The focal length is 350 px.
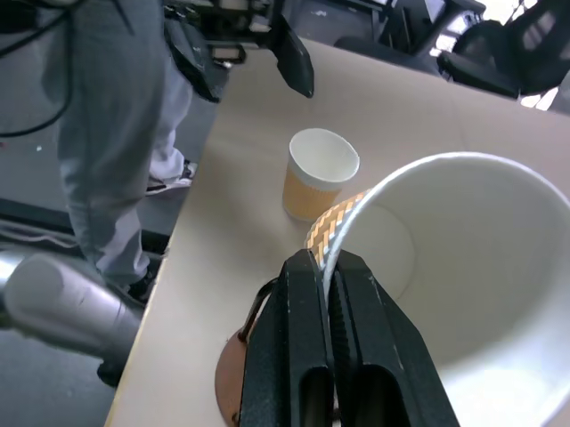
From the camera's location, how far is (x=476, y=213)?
0.344 ft

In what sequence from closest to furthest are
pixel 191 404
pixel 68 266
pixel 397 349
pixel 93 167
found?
pixel 397 349, pixel 191 404, pixel 68 266, pixel 93 167

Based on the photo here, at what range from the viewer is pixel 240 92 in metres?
0.482

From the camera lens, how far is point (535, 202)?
0.288 ft

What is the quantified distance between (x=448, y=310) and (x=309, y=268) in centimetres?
8.1

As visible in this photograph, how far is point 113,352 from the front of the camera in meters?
0.498

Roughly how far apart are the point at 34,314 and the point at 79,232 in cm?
43.6

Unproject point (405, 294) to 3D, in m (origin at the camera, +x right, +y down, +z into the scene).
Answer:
(0.055, 0.035, 0.154)

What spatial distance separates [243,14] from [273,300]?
0.236m

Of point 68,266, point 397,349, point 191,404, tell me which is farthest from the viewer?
point 68,266

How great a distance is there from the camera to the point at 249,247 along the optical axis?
0.361m

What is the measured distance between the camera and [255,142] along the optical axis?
1.448 feet

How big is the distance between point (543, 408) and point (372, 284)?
0.068 meters

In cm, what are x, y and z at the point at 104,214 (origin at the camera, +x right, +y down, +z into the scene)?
(-36.1, 0.1, 72.0)

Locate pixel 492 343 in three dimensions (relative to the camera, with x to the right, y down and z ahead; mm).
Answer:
(68, 42, 112)

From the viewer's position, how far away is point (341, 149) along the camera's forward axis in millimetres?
352

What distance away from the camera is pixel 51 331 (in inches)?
16.21

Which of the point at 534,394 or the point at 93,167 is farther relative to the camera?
the point at 93,167

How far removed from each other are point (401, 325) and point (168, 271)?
28.9cm

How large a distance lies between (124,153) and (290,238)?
0.378 meters

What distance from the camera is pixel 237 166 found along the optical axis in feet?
1.357

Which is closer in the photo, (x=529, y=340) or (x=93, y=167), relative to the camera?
(x=529, y=340)

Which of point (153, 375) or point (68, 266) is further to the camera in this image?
point (68, 266)
